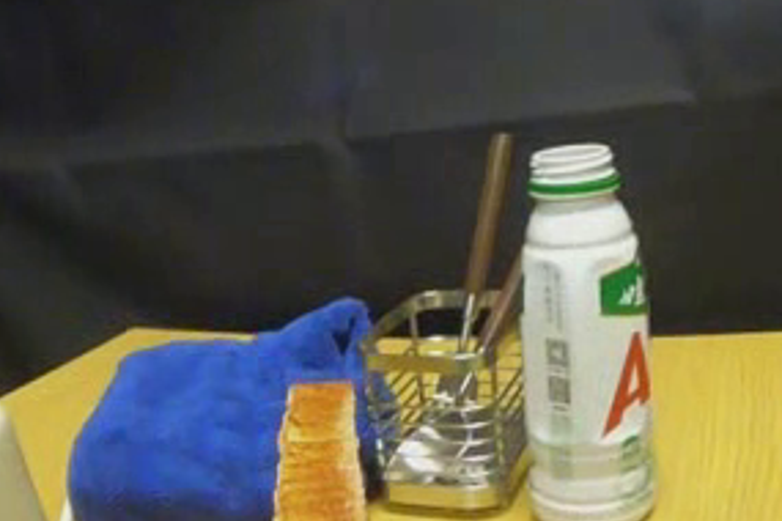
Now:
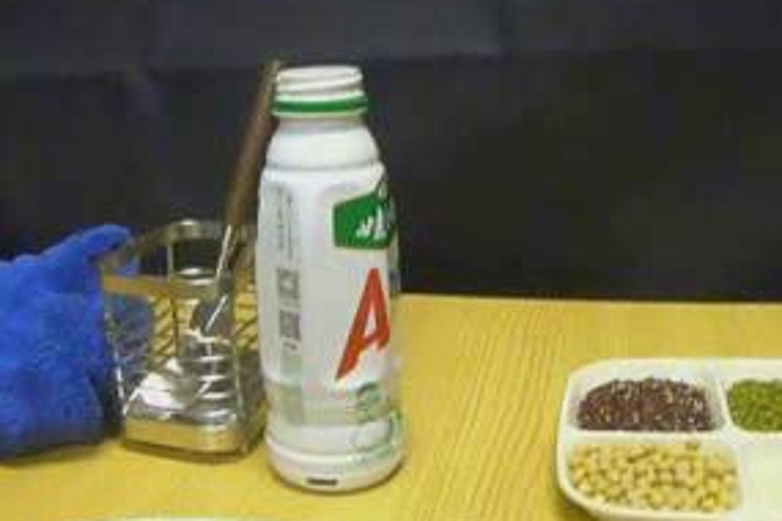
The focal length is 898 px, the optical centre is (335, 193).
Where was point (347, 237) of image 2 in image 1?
[611, 306]
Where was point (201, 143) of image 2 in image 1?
[405, 207]
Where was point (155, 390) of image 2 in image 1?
[414, 456]
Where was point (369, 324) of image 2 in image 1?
[632, 383]
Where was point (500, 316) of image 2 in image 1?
[724, 355]
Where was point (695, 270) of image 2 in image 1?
out of view
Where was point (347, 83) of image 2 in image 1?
[599, 163]
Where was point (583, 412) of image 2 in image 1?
out of view
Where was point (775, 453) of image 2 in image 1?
out of view
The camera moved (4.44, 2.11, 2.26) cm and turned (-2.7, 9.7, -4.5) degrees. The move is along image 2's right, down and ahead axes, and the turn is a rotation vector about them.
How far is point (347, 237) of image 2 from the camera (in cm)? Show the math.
In image 1: (611, 306)
Lens distortion: too large to triangulate
Estimated depth ≈ 36.4 cm
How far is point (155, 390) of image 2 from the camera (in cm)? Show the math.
In image 1: (414, 456)
Lens distortion: too large to triangulate
Estimated depth ≈ 42.3 cm
